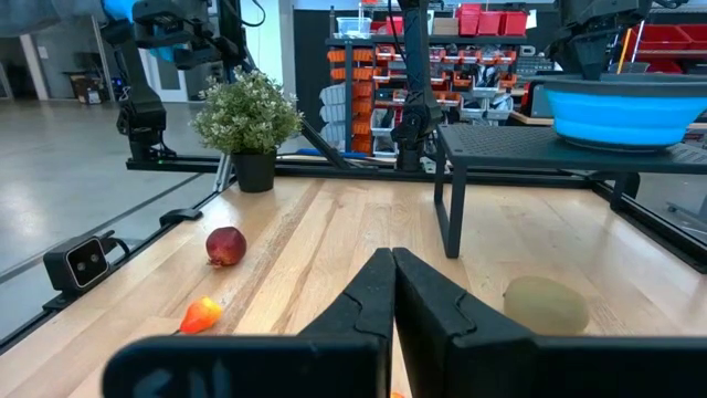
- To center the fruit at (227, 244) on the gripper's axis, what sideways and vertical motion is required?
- left: 16.4 cm; down: 14.3 cm
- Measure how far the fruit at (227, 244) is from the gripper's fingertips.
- 35.7 cm
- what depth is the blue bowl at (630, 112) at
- 39.7 cm
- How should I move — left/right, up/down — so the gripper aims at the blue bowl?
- right: 29.8 cm; up: 0.9 cm
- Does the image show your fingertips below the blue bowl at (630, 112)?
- yes
